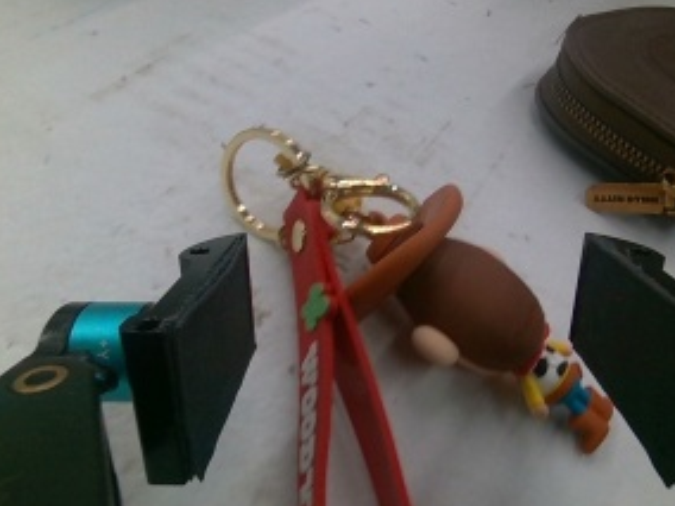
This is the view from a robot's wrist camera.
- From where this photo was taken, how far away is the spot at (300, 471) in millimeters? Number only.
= 106
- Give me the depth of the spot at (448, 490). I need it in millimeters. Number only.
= 112
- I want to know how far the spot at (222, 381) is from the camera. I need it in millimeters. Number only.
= 84
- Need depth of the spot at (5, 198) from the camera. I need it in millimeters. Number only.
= 145
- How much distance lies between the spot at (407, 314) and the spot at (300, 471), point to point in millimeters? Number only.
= 43
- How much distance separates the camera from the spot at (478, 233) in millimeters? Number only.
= 158
